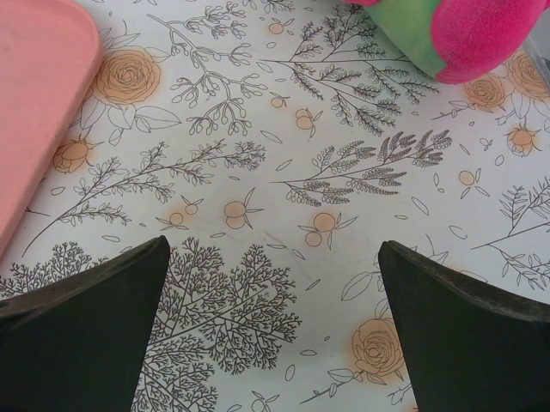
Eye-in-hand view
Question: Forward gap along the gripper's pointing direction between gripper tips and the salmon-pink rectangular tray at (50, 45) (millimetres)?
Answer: 113 mm

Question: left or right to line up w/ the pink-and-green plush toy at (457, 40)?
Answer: right

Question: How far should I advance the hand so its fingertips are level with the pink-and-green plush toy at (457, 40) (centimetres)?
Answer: 7.5 cm

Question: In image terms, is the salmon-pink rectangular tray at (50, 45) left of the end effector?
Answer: yes

